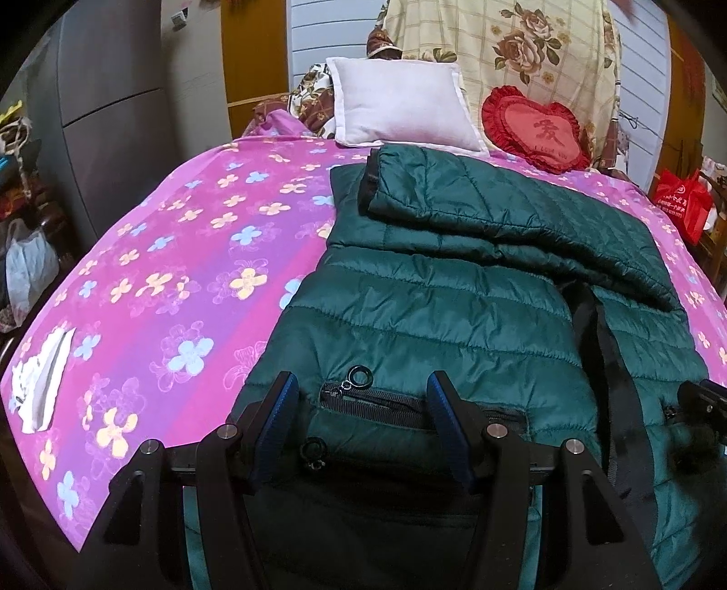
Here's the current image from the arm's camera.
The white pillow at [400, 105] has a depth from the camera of 57.0 centimetres.
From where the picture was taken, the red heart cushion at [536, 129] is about 67.7 centimetres away.
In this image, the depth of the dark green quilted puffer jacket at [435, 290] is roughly 18.6 centimetres.
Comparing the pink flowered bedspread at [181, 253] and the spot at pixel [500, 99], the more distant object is the spot at pixel [500, 99].
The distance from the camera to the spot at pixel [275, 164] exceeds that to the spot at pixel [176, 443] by 34.3 centimetres.
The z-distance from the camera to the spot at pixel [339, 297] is 17.1 centimetres.
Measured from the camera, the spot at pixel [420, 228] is 21.8 centimetres away.
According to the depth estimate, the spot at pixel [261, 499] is 9.7 centimetres from the camera.
